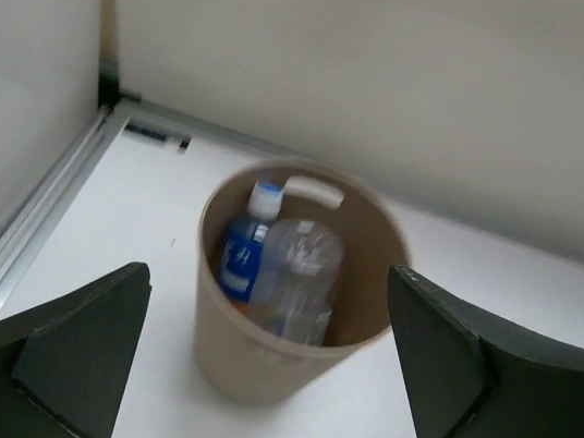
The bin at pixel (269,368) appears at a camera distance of 38.4 centimetres.
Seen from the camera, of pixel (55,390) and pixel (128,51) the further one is pixel (128,51).
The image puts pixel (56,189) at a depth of 62.4 centimetres.
